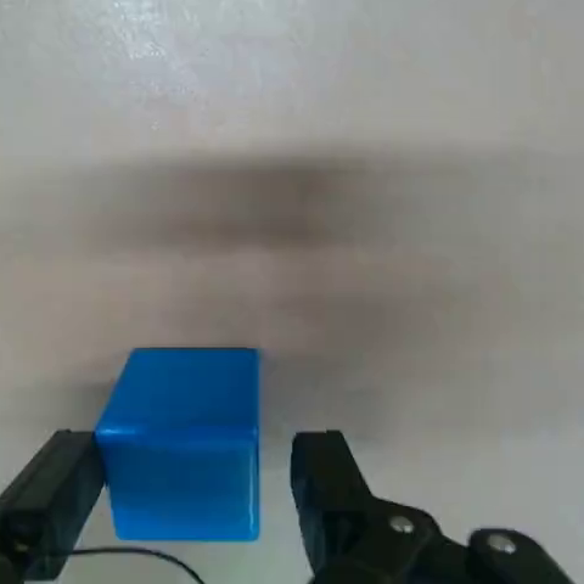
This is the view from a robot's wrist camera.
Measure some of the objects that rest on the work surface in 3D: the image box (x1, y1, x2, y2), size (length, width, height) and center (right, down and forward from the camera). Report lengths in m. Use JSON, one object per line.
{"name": "blue cube", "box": [96, 348, 259, 541], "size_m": [0.047, 0.045, 0.051], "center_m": [-0.035, 0.050, 0.163]}

